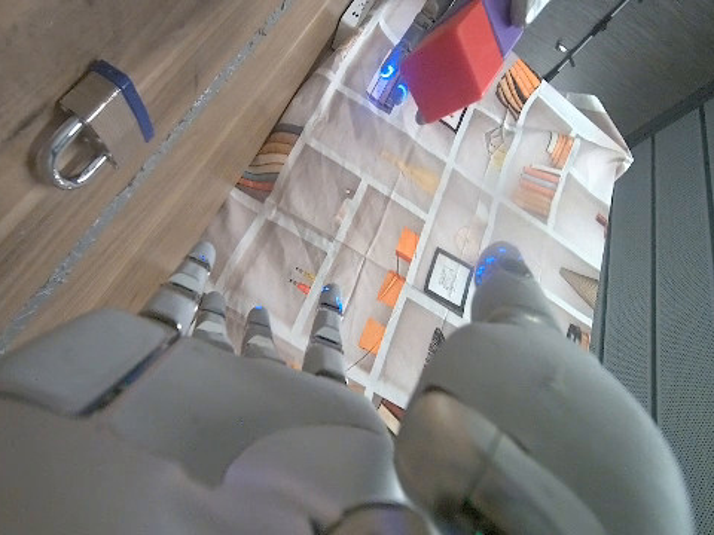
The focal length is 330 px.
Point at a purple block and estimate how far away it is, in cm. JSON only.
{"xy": [509, 31], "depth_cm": 21.1}
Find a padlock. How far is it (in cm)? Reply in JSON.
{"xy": [109, 121], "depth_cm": 20.8}
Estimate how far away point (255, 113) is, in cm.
53.4
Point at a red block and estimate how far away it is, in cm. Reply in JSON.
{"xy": [452, 66], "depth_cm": 18.9}
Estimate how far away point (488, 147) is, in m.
0.812
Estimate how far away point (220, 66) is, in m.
0.357
